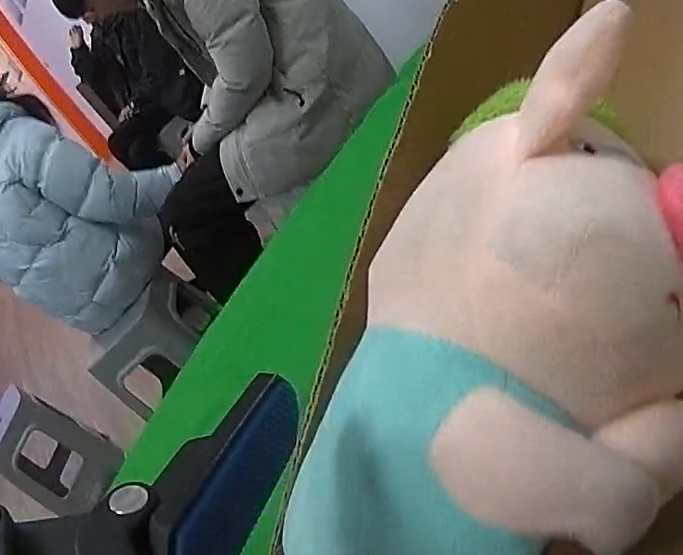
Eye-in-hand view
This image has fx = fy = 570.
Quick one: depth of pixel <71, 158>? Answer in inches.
The depth of pixel <71, 158> is 47.9 in.

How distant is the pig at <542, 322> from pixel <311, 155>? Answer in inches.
Measured point to point, pixel <311, 155> and the pig at <542, 322> are 43.5 in apart.

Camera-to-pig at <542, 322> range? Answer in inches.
From the lens, the pig at <542, 322> is about 5.1 in away.

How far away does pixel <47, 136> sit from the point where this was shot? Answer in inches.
Looking through the camera, pixel <47, 136> is about 47.2 in away.

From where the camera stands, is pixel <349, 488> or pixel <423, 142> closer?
In the depth comparison of pixel <349, 488> and pixel <423, 142>, the closer one is pixel <349, 488>.

